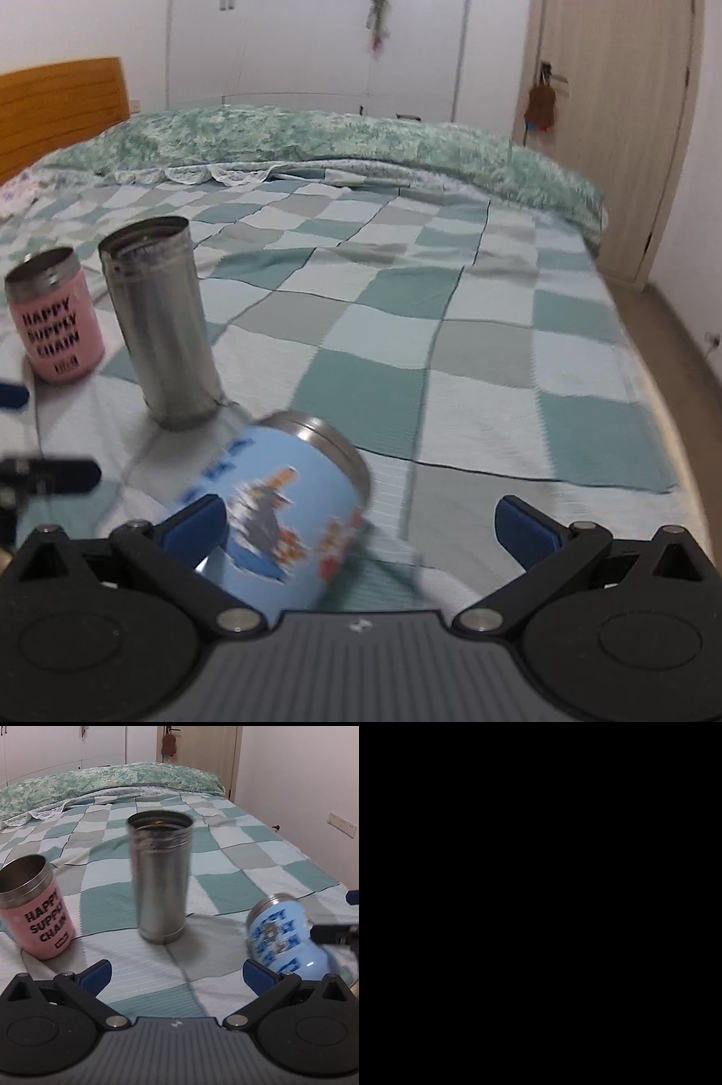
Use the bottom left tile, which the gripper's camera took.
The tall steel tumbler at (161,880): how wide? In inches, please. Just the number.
2.3
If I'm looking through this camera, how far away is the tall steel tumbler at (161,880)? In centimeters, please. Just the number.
19.2
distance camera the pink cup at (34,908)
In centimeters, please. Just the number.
16.9
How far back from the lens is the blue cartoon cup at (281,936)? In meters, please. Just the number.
0.180
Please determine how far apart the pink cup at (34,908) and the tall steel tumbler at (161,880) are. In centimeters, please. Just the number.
13.2
